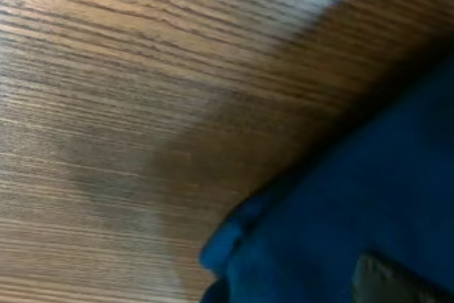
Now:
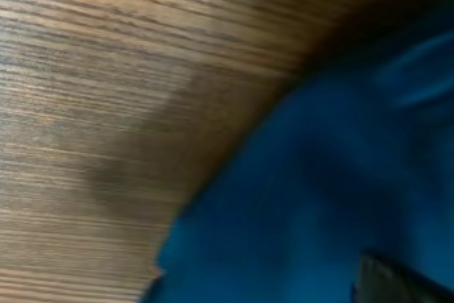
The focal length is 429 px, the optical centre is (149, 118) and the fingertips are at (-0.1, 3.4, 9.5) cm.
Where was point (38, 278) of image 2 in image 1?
[41, 287]
